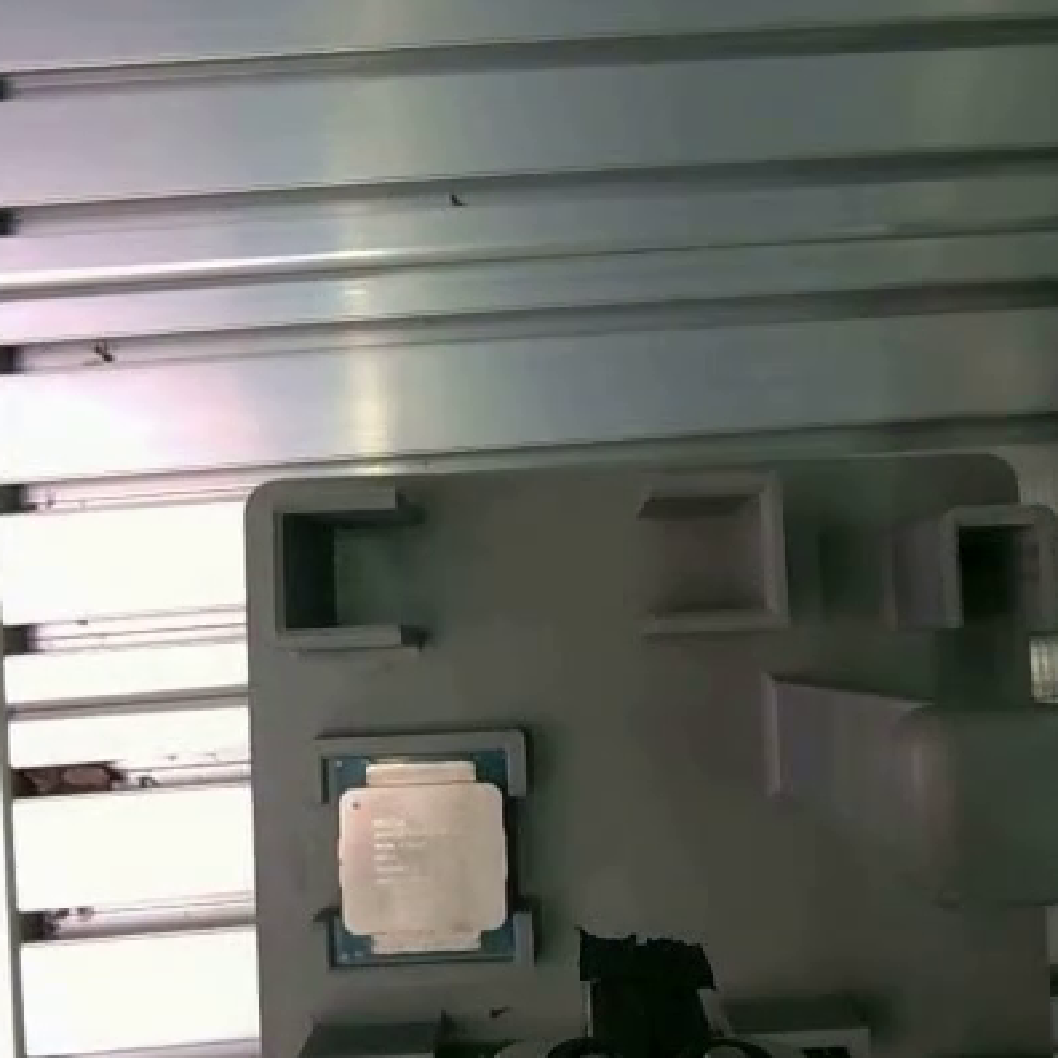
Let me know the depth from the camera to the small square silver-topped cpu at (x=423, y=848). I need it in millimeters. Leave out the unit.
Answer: 274
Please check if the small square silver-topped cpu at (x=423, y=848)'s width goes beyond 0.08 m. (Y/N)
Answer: N
